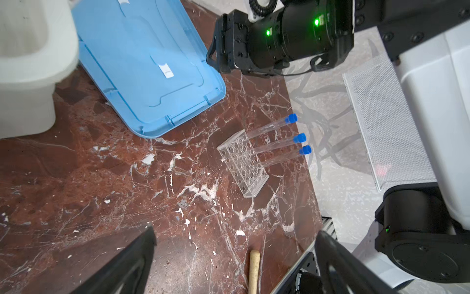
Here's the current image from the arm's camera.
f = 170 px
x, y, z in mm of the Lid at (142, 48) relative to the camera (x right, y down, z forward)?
(-171, -171, 308)
